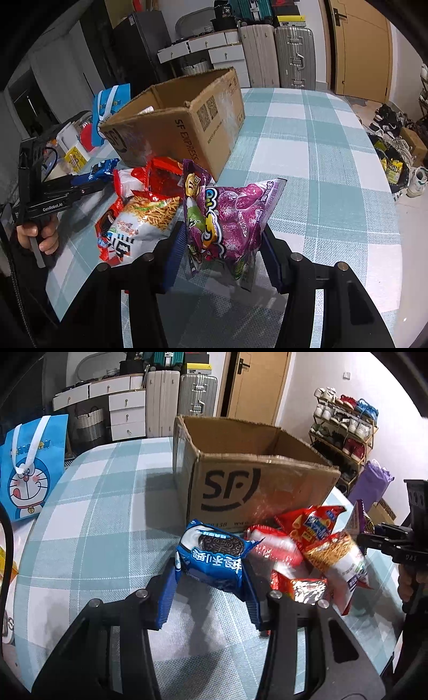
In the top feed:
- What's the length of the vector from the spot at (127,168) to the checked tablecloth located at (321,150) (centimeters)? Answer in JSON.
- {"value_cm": 33.6}
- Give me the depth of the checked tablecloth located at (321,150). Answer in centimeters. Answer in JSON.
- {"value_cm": 19.7}
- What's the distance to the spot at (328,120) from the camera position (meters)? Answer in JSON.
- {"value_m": 0.240}
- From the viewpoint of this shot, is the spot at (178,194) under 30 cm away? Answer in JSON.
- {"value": true}
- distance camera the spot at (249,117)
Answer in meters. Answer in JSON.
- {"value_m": 0.290}
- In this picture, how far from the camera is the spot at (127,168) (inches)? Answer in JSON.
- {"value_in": 11.1}
